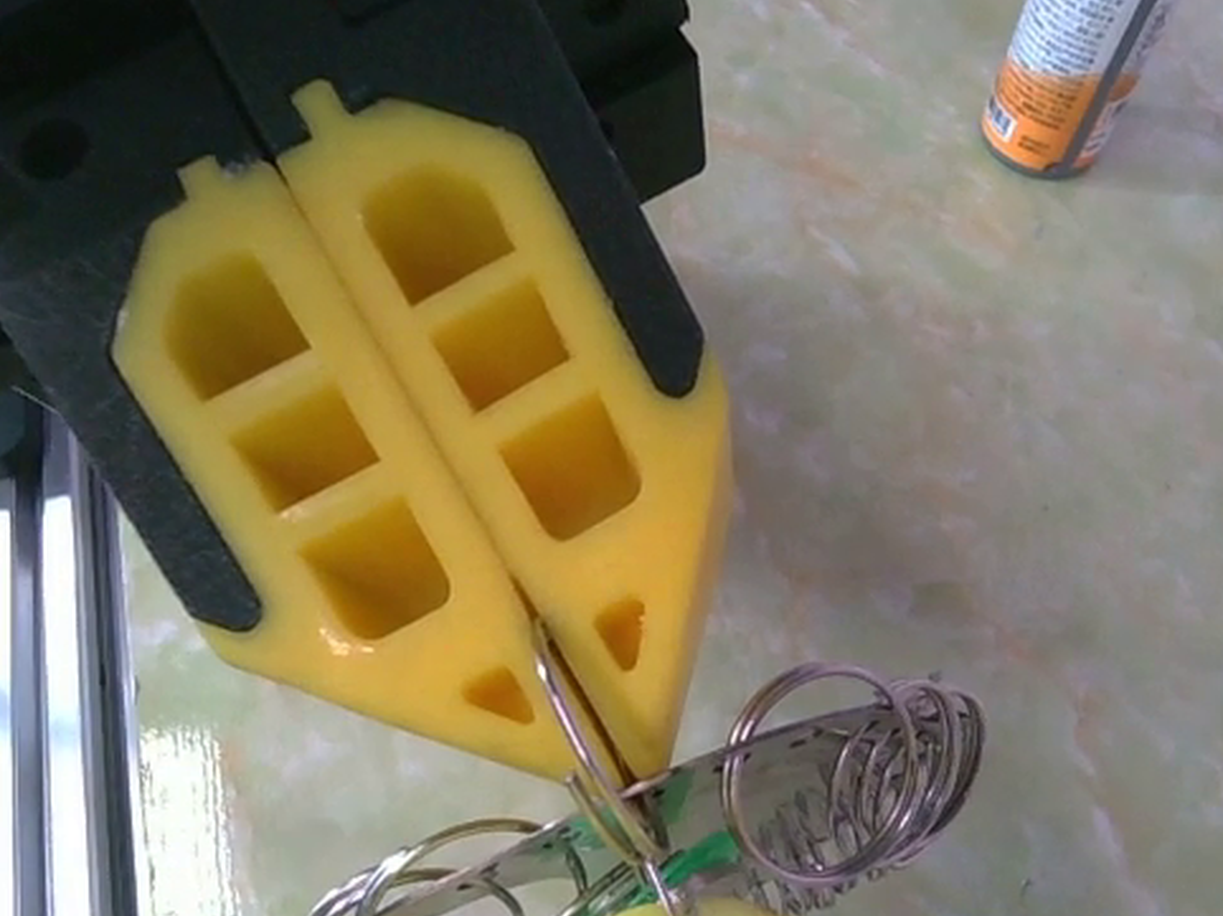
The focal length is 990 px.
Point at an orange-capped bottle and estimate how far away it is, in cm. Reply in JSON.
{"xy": [1092, 19], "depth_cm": 35.8}
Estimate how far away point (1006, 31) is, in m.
0.47
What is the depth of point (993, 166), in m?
0.42
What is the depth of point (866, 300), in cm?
37.7
